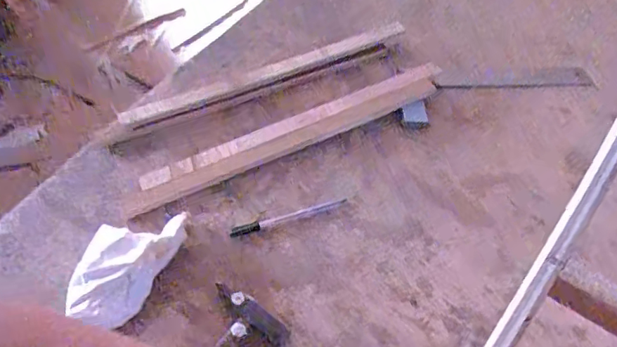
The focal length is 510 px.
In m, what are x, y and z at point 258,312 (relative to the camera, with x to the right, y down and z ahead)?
(-0.055, 0.154, 0.561)

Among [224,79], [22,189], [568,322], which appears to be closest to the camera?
[568,322]

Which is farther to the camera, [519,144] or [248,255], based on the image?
[519,144]

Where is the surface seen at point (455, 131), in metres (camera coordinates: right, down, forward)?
(0.223, -0.063, 0.766)

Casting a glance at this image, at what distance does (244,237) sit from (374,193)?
7.12 inches

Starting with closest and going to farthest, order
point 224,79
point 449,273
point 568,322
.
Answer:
point 568,322
point 449,273
point 224,79

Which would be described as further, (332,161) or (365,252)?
(332,161)

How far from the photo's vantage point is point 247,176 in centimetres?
69.5

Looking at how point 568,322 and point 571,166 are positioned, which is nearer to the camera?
point 568,322

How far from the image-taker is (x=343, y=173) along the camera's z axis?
2.263 ft

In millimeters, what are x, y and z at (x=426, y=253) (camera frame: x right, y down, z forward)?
(147, 100, 630)

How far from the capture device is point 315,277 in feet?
2.012

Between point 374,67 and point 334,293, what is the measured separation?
15.65 inches

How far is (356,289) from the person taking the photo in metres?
0.605

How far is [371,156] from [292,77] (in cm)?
20.2

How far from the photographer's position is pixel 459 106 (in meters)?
0.785

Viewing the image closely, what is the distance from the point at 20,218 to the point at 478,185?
614 mm

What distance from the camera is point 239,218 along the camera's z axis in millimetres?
650

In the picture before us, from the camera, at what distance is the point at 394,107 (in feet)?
2.522

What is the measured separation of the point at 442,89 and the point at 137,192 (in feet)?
1.580

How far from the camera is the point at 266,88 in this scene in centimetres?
80.8

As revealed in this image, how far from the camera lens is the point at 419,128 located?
75.9cm

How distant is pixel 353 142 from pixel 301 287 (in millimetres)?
229
